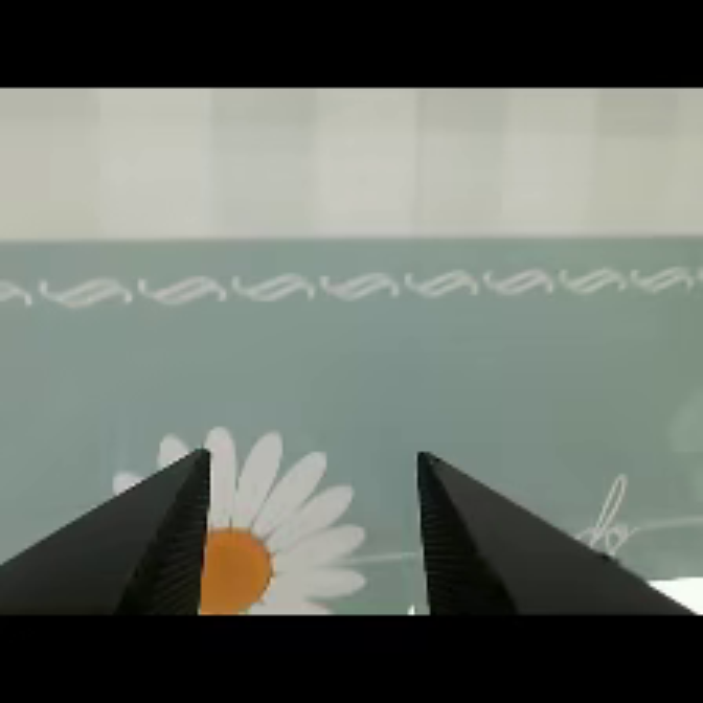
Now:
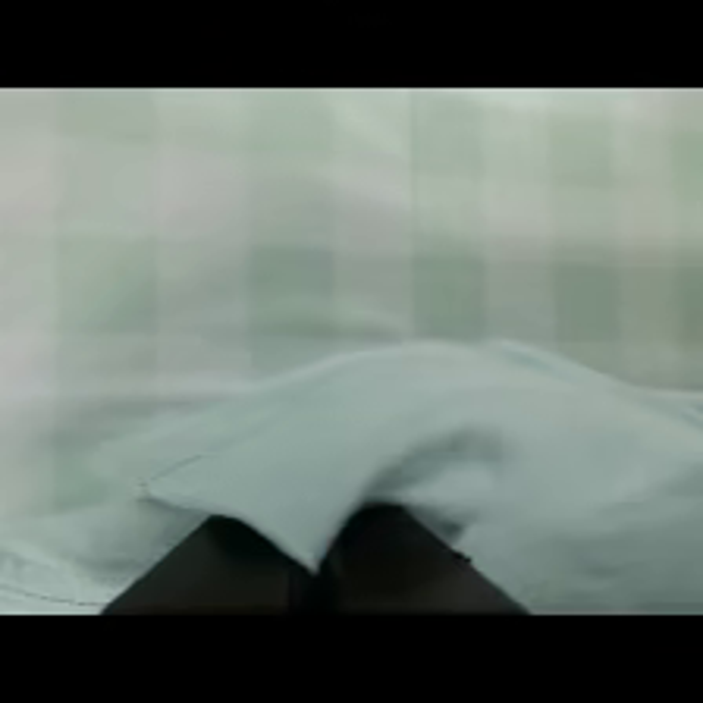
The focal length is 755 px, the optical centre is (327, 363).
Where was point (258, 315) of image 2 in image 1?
out of view
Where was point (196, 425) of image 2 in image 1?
out of view
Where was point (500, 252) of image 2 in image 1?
out of view
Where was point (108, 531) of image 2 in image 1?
out of view
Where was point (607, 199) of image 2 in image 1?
out of view
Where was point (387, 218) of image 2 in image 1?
out of view
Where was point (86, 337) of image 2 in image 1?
out of view
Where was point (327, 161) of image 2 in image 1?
out of view
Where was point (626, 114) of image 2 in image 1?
out of view
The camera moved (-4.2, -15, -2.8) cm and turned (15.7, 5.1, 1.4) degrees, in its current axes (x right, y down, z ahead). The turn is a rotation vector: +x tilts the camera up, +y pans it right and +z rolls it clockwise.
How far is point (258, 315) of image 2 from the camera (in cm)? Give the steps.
Same point in image 1: out of view, so can't triangulate
Depth by eye ≈ 32.2 cm
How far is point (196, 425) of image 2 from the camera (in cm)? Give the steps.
Same point in image 1: out of view, so can't triangulate
Depth by eye ≈ 30.9 cm
